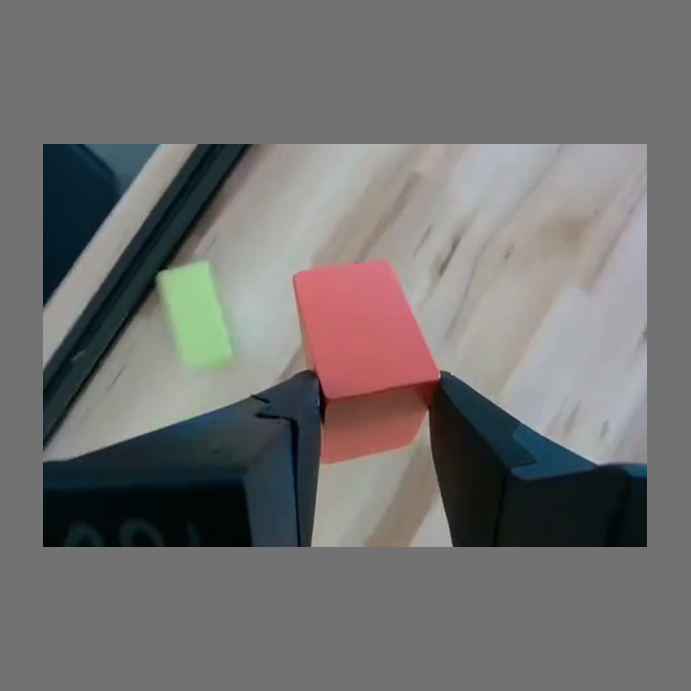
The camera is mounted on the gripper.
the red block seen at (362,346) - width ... 3 cm
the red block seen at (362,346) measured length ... 6 cm
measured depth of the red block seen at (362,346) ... 11 cm
